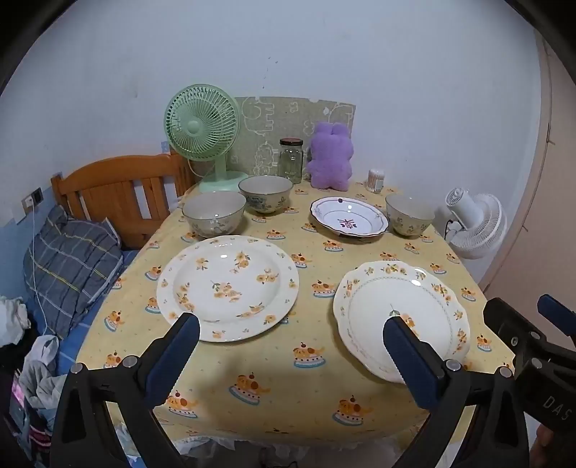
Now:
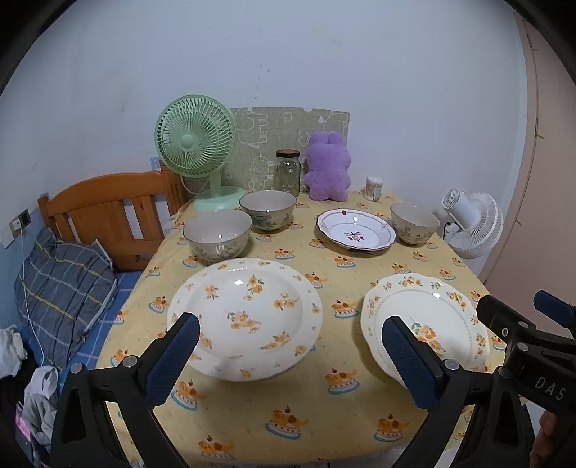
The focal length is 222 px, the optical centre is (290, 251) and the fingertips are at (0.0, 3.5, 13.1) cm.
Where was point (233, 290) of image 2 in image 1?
[221, 263]
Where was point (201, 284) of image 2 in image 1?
[193, 256]
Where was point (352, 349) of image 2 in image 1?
[325, 327]
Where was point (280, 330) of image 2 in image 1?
[258, 302]
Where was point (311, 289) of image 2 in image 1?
[291, 266]
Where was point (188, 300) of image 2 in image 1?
[179, 268]
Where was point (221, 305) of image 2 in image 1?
[208, 276]
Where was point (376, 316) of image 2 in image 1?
[352, 298]
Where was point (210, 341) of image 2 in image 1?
[192, 306]
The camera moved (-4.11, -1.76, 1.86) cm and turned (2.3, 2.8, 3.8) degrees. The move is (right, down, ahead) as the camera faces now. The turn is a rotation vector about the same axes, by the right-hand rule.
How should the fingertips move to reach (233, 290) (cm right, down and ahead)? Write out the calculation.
In image 1: (221, 263)
Lens distortion: small
Without the rotation = (221, 263) rotated by (-2.3, -2.8, -3.8) degrees = (210, 277)
Parallax in x = 210 - 233 = -23 px
Pixels from centre = 210 - 290 = -80 px
Depth = (focal length * move right - pixels from centre * move ahead) / parallax = (222 * (-4.11) - (-80) * 1.86) / (-23) = (-912.42 - (-148.8)) / (-23) = -763.62 / (-23) = 33.2 cm
Right of the camera: about -8.8 cm
Down from the camera: about 6.1 cm
From the fingertips = (right, down, depth) - fingertips = (-8.8, 6.1, 33.2) - (0.0, 3.5, 13.1) = (-8.8, 2.6, 20.1) cm
Would the fingertips close on that exact spot? no
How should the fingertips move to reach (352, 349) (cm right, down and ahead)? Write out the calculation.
In image 1: (325, 327)
Lens distortion: too large to triangulate
Estimated depth: about 25.9 cm
Right of the camera: about 8.1 cm
Down from the camera: about 12.7 cm
From the fingertips = (right, down, depth) - fingertips = (8.1, 12.7, 25.9) - (0.0, 3.5, 13.1) = (8.1, 9.2, 12.8) cm
Would the fingertips close on that exact spot? no
